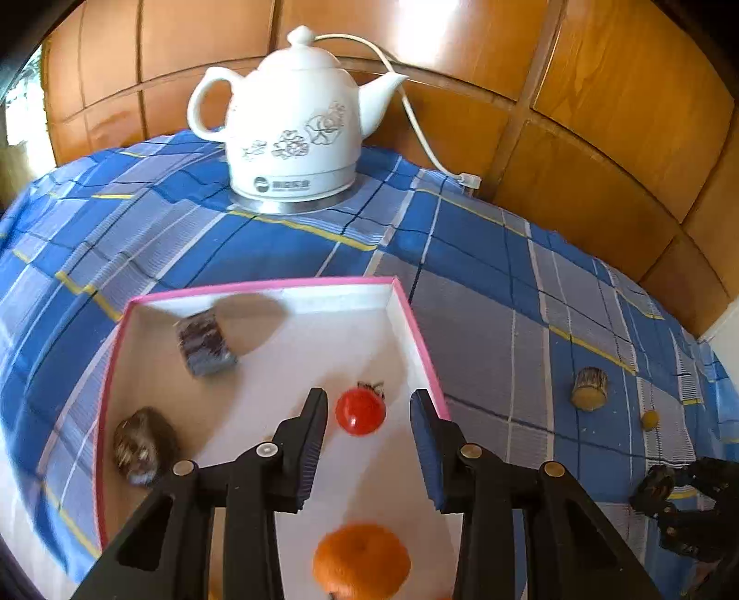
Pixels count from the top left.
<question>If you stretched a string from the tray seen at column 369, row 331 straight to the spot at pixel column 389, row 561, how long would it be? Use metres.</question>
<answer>Approximately 0.138 m.</answer>
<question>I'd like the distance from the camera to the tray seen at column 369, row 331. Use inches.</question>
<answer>Approximately 7.4 in.</answer>
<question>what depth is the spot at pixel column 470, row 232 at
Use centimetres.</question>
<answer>Approximately 29.4 cm.</answer>
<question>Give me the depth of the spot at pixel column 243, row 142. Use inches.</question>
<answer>Approximately 8.1 in.</answer>
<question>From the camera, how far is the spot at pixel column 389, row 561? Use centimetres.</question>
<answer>Approximately 8.2 cm.</answer>
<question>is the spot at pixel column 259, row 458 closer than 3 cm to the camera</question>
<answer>No.</answer>
